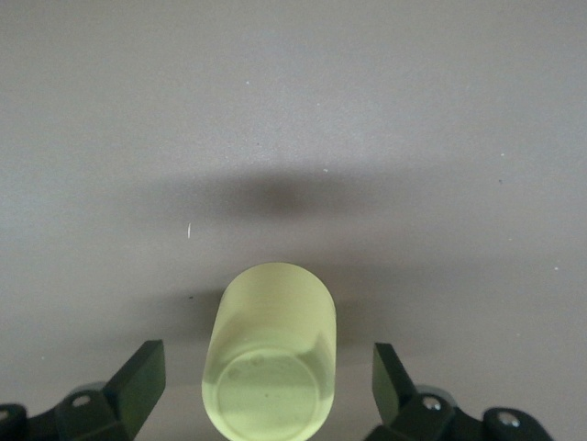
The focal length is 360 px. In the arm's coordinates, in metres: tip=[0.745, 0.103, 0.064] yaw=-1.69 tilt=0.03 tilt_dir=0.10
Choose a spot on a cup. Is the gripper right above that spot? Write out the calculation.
Cup: at (271, 349)
Spot straight below the gripper: (272, 351)
Error right in the picture ~ 0.001 m
Error up in the picture ~ 0.010 m
Picture right, in the arm's axes = (cos(yaw), sin(yaw)) = (cos(-1.69), sin(-1.69)) = (-0.119, -0.993)
Picture up, in the arm's axes = (-sin(yaw), cos(yaw)) = (0.993, -0.119)
Move = error right * picture right + error up * picture up = 0.001 * (-0.119, -0.993) + 0.010 * (0.993, -0.119) = (0.010, -0.002) m
Target = tip + move = (0.745, 0.103) + (0.010, -0.002) = (0.755, 0.101) m
Length of the move = sqrt(0.010**2 + (-0.002)**2) = 0.010 m
Lined up (within 0.02 m)? 0.010 < 0.02, so yes
